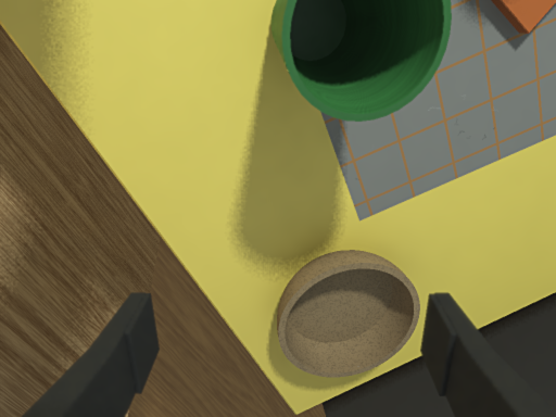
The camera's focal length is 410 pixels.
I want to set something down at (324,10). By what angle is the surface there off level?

roughly 0°

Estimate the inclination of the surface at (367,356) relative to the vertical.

roughly 5°

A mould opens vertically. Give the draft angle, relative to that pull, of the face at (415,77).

roughly 7°

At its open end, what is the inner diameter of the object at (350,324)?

roughly 99 millimetres

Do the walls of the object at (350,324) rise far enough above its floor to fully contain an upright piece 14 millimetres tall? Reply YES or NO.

YES

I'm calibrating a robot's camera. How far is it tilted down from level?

roughly 62°

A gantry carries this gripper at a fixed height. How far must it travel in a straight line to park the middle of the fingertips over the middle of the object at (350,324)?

roughly 153 millimetres

